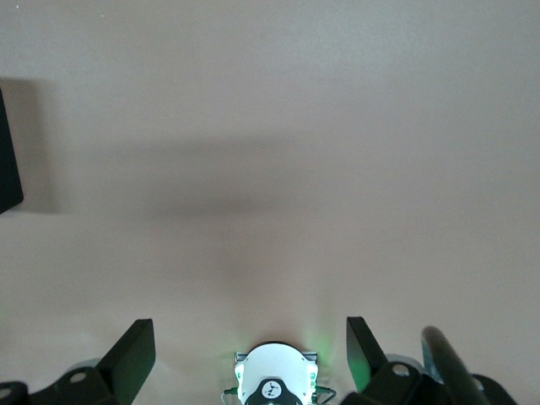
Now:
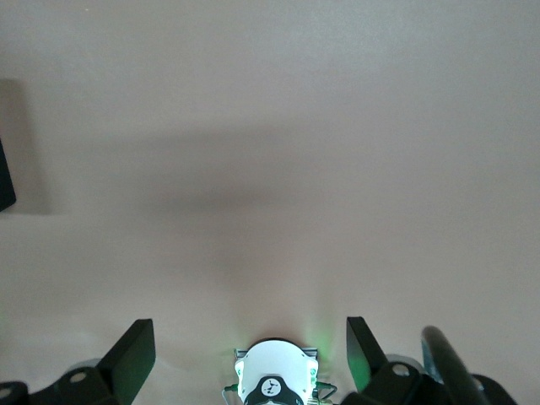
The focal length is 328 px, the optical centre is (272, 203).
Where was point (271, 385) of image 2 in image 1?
[271, 387]
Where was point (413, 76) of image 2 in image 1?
[416, 86]
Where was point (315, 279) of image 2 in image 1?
[316, 283]
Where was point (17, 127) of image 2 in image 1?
[28, 127]
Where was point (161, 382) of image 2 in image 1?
[160, 385]
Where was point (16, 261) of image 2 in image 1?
[20, 259]
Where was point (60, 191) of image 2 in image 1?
[67, 191]
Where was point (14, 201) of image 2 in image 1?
[22, 199]
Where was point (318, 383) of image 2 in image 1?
[317, 387]
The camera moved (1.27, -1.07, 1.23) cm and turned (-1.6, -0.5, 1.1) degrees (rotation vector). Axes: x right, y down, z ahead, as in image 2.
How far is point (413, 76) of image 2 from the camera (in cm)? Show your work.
Match in image 1: (416, 86)
Lens distortion: small
With the camera's turn undone = (416, 86) rotated by (1.6, 0.5, -1.1) degrees = (419, 72)
Shift in x = 419 - 413 = 6 px, too small to triangulate
Estimated depth: about 51.7 cm
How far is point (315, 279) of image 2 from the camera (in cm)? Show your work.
Match in image 1: (316, 283)
Lens distortion: small
With the camera's turn undone = (316, 283) rotated by (1.6, 0.5, -1.1) degrees = (320, 273)
Shift in y = 273 - 279 = -6 px, too small to triangulate
Estimated depth: about 66.5 cm
